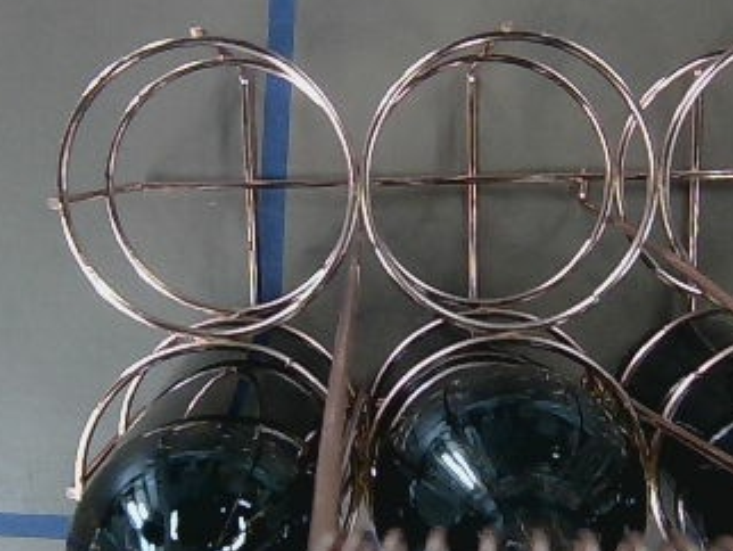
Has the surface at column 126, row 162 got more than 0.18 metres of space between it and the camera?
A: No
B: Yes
B
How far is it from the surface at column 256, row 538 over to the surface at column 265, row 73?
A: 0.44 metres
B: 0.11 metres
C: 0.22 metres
C
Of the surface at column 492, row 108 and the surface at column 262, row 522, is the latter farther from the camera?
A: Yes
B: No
B
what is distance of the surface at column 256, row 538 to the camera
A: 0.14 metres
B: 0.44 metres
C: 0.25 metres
C
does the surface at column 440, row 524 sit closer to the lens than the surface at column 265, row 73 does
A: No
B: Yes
B
